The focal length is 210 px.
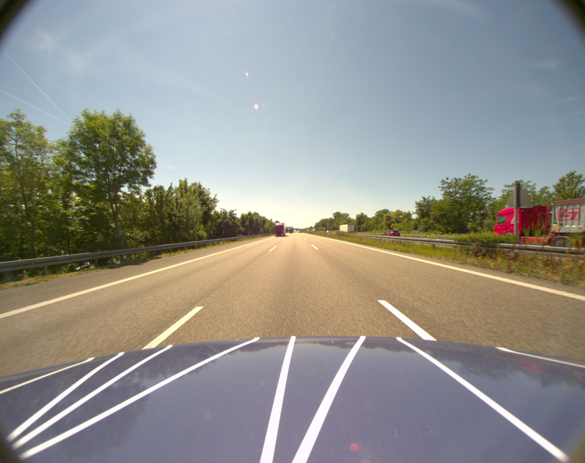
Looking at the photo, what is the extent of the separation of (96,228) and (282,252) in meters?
15.3

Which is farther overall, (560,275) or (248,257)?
(248,257)

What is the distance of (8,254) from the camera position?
1226 centimetres

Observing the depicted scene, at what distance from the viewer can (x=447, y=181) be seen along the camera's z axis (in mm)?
42898

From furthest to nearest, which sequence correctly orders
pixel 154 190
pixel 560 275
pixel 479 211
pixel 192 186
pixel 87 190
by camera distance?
pixel 479 211 → pixel 192 186 → pixel 154 190 → pixel 87 190 → pixel 560 275

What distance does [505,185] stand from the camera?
1235 inches

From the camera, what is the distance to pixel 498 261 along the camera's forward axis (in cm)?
794

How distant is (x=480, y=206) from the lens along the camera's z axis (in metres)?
38.3

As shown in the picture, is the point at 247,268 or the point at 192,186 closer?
the point at 247,268

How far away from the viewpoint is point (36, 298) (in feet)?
19.0

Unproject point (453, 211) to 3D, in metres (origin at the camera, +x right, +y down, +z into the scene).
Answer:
(34.08, -4.70, 43.76)

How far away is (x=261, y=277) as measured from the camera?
294 inches

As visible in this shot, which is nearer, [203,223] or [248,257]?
[248,257]

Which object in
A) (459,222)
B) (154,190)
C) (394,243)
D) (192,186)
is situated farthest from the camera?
(459,222)

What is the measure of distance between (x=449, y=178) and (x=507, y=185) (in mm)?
13191

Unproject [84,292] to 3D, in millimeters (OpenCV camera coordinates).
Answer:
(-6272, 1755, 6166)

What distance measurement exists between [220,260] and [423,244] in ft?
41.3

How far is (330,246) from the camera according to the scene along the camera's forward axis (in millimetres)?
19717

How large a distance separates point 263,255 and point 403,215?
62.2 m

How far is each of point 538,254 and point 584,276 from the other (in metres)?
1.00

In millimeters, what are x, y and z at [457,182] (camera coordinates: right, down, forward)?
(33553, -10506, 42182)

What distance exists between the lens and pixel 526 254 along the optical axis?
721 centimetres

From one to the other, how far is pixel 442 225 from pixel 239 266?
49654 mm
